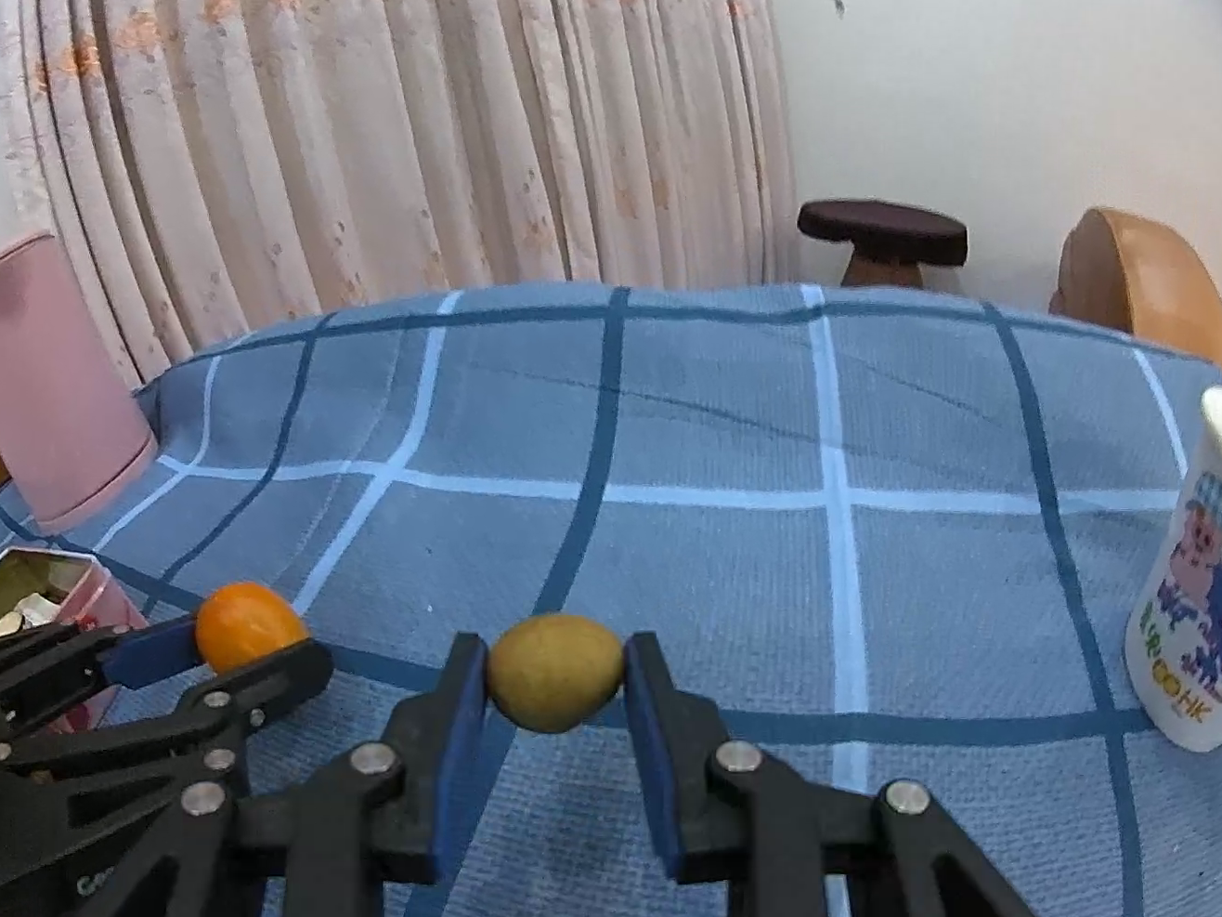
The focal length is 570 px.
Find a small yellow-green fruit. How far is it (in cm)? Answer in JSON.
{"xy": [554, 670], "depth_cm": 10.9}
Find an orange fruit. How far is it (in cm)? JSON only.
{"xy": [244, 620], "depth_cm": 15.5}
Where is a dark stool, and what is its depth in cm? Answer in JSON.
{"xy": [894, 238], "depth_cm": 140.0}
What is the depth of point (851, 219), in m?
1.470
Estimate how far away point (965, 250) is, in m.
1.330
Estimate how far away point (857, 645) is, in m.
0.160
